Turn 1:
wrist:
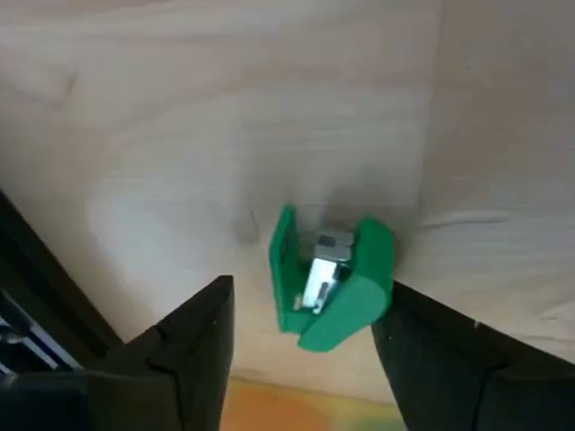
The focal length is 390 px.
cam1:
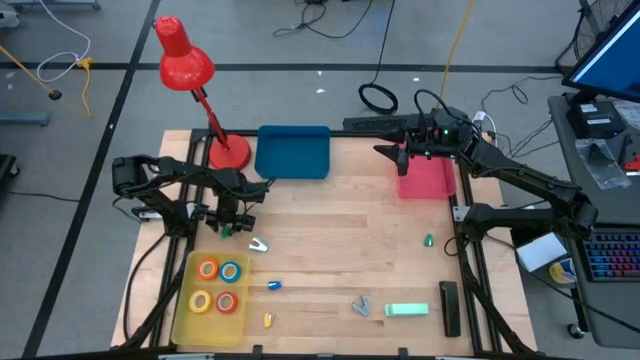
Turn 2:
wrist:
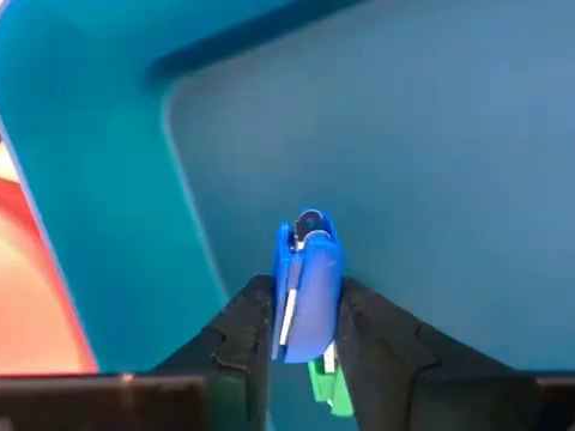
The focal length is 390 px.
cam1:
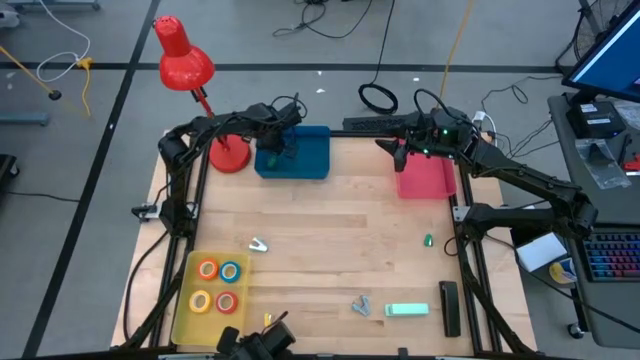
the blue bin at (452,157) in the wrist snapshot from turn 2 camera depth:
5.2 inches.
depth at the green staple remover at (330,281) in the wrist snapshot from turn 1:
3.6 inches.
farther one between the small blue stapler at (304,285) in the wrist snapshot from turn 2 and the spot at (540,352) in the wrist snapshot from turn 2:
The spot at (540,352) in the wrist snapshot from turn 2.
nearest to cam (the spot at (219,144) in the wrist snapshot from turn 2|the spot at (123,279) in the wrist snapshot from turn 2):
The spot at (123,279) in the wrist snapshot from turn 2.
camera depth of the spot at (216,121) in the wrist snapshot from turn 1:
3.3 inches.
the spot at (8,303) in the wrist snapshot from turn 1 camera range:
4.7 inches.
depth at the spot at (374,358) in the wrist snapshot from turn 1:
5.5 inches.
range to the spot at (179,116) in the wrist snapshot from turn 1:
3.3 inches.
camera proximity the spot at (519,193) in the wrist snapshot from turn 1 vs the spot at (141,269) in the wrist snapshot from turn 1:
The spot at (519,193) in the wrist snapshot from turn 1.
